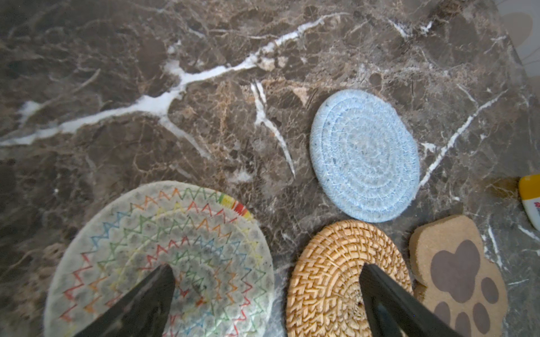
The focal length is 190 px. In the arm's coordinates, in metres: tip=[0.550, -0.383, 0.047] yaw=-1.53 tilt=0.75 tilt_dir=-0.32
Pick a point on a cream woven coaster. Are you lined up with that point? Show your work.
Cream woven coaster: pixel (163, 248)
Spot straight below the gripper: (255, 268)
Offset right in the picture ≈ -0.052 m
Offset up in the picture ≈ 0.013 m
Picture right, in the arm's axes = (cos(yaw), sin(yaw)) = (cos(-1.53), sin(-1.53)) = (0.041, -0.999)
Picture up, in the arm's axes = (-sin(yaw), cos(yaw)) = (0.999, 0.041)
Move = offset right * picture right + offset up * picture up = -0.052 * (0.041, -0.999) + 0.013 * (0.999, 0.041) = (0.011, 0.052) m
New position = tip + move = (0.550, -0.383) + (0.011, 0.052) = (0.561, -0.331) m
Length of the move = sqrt(0.011^2 + 0.052^2) = 0.053 m
Lined up (within 0.02 m)? 0.053 >= 0.02, so no
